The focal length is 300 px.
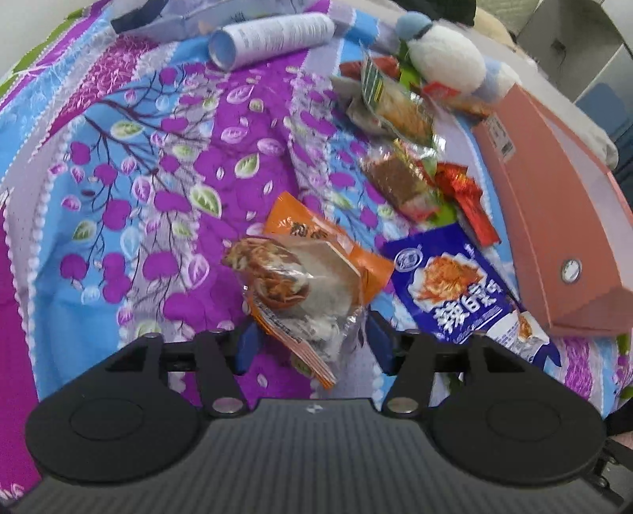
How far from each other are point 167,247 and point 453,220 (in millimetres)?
251

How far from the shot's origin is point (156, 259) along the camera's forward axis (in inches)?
6.59

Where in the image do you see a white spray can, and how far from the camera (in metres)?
(273, 38), 0.292 metres

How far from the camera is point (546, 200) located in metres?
0.241

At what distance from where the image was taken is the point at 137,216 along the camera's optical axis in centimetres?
17.4

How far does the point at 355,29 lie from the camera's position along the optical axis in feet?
1.297

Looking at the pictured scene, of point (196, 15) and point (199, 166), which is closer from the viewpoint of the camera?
point (199, 166)

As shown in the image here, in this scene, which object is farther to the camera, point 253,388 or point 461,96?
point 461,96

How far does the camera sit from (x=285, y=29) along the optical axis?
298 mm

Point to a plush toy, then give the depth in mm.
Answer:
[447, 59], 362 mm

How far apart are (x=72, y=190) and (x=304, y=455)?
0.672 feet

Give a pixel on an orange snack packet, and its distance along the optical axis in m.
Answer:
(312, 276), 0.137 m

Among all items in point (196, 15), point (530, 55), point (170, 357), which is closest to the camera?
point (170, 357)

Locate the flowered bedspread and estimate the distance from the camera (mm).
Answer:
[138,178], 183 mm

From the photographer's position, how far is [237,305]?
17.3cm

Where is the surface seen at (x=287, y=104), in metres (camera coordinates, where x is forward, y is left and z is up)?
(0.275, 0.030, 0.147)

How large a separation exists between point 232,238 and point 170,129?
120 mm

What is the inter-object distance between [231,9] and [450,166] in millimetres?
318

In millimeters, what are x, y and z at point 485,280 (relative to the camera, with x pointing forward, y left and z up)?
(225, -145, -27)

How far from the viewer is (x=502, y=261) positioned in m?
0.274

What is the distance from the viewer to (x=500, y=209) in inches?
12.16
